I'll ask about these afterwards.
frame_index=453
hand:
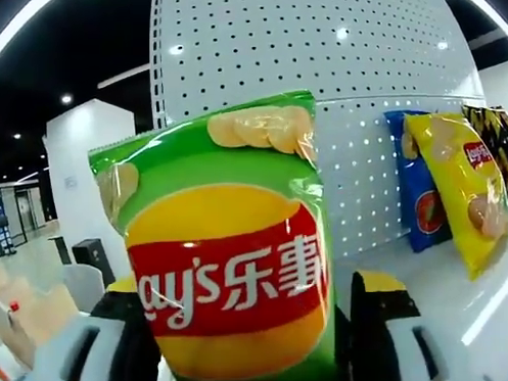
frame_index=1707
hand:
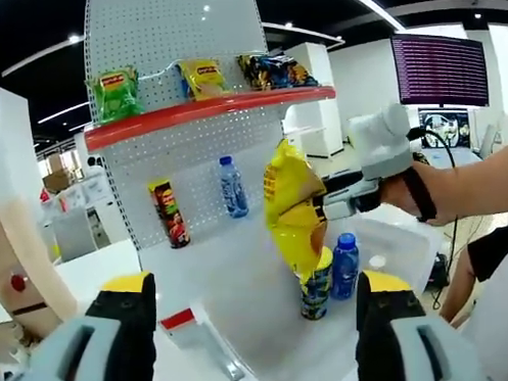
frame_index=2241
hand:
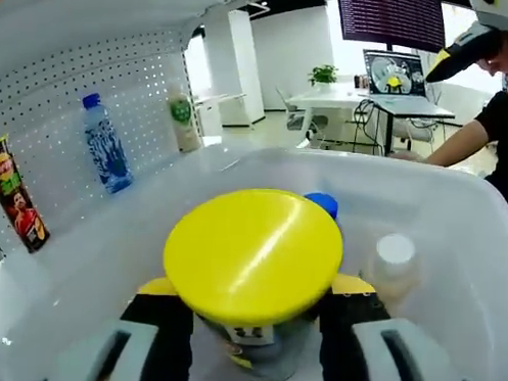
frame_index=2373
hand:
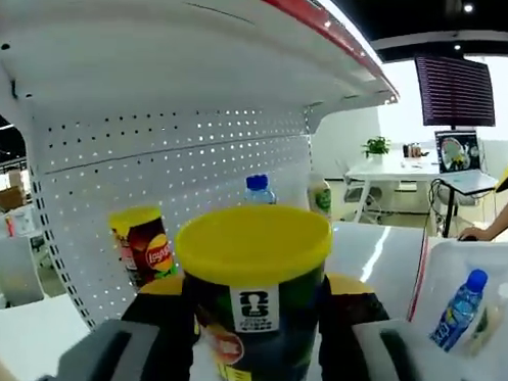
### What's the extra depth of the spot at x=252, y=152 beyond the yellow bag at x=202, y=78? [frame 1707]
Around 29.7cm

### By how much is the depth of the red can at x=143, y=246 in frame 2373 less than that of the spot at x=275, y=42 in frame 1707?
372.4cm

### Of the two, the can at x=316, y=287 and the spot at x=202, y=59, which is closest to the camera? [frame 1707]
The can at x=316, y=287

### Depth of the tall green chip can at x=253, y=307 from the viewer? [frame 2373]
Around 6.7cm

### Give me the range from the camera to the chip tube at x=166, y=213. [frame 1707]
Around 56.9cm

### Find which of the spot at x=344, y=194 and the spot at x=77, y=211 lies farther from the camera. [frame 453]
The spot at x=77, y=211

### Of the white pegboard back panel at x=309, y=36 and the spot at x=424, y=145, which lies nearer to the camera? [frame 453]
The spot at x=424, y=145

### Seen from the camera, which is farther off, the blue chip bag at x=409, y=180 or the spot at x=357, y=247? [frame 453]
The spot at x=357, y=247

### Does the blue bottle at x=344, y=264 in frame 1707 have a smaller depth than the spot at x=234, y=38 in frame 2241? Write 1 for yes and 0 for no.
1

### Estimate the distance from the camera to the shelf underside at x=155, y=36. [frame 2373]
Around 10.6cm

